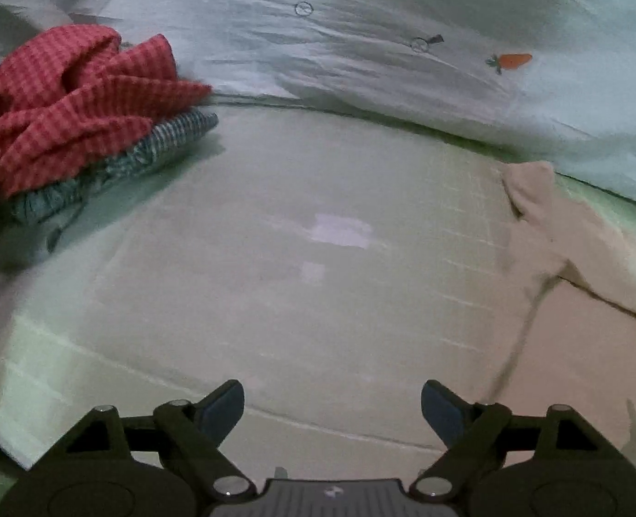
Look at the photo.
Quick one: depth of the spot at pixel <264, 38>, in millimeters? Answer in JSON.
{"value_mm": 478}

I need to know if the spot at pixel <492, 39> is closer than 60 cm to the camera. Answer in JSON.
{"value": true}

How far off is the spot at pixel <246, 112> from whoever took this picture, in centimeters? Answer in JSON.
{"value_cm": 52.8}

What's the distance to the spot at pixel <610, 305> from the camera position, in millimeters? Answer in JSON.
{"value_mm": 287}

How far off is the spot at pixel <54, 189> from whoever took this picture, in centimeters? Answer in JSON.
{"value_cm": 29.3}

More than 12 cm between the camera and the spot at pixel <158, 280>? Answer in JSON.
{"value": true}

